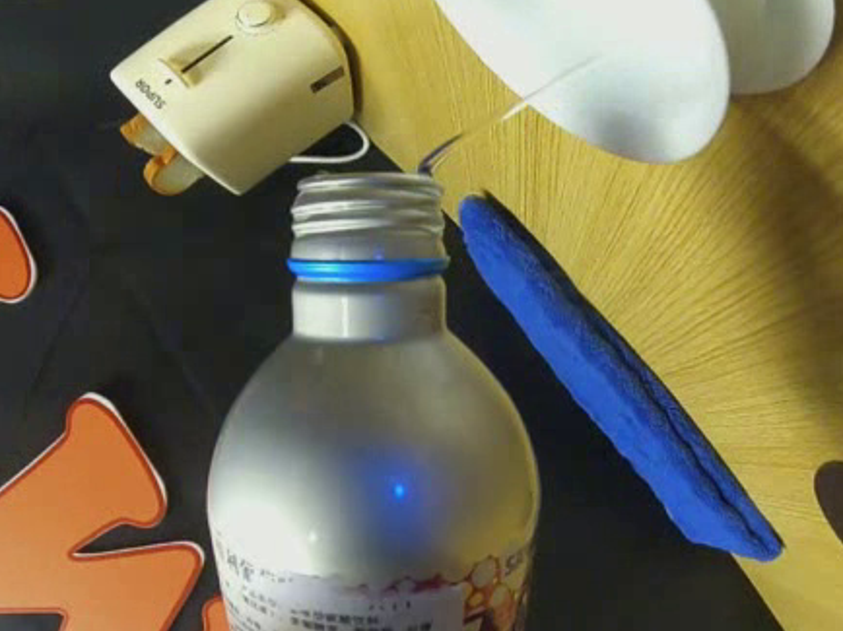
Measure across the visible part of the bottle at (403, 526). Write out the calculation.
Actual size ≈ 5.6 cm
Edge pixels: (210, 526), (537, 526)
Apparent size = 537 − 210 = 327 px
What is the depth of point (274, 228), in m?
0.576
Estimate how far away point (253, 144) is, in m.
0.419
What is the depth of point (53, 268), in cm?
57.6
